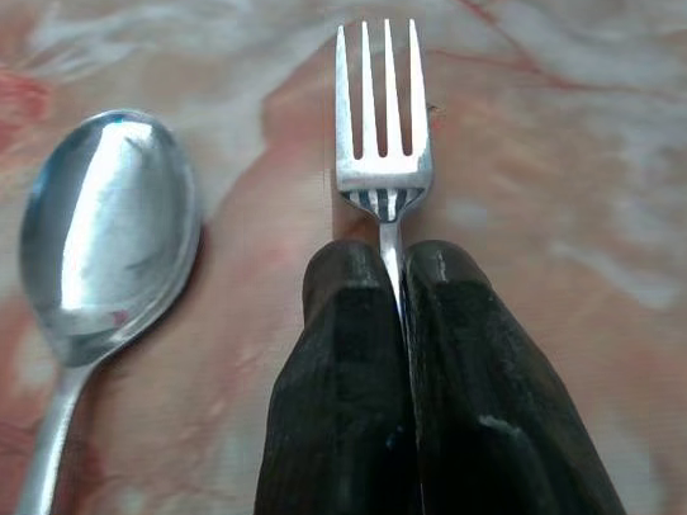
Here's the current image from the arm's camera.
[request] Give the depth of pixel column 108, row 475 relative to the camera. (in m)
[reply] Roughly 0.09m.
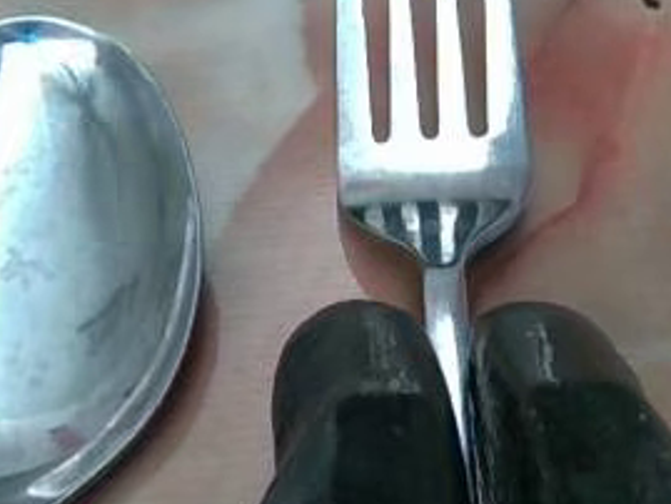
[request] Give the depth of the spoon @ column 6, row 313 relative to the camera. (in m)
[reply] Roughly 0.11m.
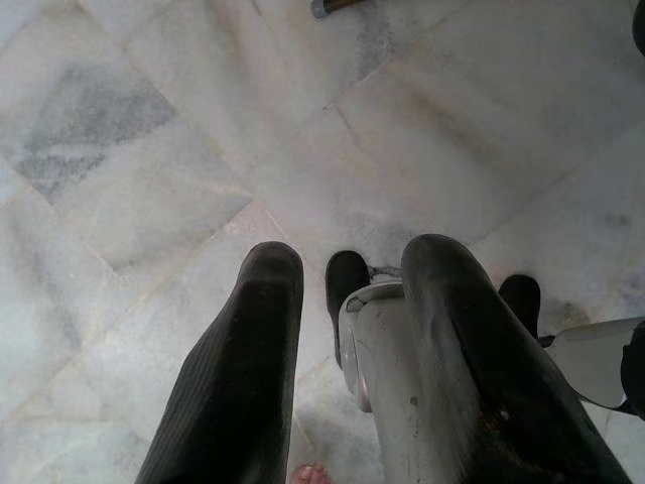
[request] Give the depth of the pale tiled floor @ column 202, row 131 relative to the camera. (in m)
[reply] Roughly 0.63m.
